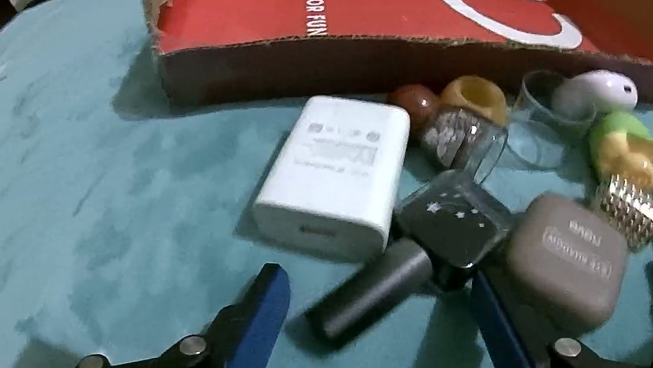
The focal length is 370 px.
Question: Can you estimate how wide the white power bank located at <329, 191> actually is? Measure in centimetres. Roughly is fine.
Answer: About 4 cm, judging by the image.

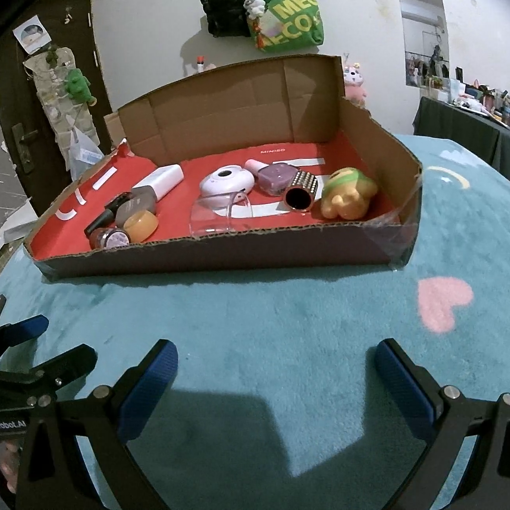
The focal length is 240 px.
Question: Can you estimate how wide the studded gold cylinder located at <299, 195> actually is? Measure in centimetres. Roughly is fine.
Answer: About 2 cm, judging by the image.

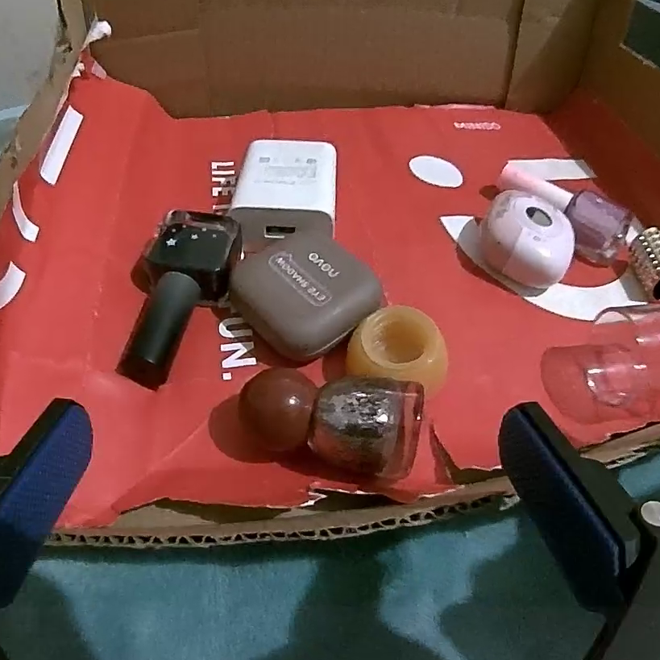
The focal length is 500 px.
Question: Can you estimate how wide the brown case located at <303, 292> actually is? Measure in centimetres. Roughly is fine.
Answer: About 5 cm, judging by the image.

